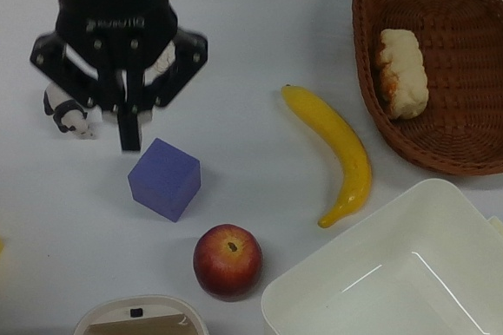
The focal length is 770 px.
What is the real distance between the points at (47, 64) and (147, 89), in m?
0.075
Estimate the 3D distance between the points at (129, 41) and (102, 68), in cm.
3.1
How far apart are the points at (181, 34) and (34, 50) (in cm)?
10.3
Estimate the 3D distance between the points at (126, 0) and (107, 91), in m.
0.089
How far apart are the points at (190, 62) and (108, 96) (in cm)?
6.7
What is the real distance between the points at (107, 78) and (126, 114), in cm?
4.7
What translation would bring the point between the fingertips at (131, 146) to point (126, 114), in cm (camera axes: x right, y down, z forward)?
-0.1, -2.3, -2.0
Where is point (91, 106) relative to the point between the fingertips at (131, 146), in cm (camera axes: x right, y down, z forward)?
-2.4, -2.6, -4.1
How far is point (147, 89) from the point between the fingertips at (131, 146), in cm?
5.5
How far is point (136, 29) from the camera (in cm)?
52.9
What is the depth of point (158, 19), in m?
0.525
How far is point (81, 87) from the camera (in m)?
0.560
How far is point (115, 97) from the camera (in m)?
0.566
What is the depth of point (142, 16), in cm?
50.2
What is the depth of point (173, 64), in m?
0.565
